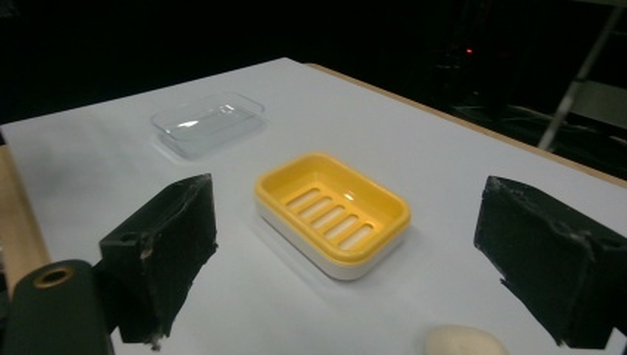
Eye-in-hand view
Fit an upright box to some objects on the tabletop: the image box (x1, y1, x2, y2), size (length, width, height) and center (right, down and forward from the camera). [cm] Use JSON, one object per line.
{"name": "yellow soap dish", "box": [254, 152, 411, 280], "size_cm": [13.3, 9.6, 3.7], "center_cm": [1.4, 3.4, 29.6]}

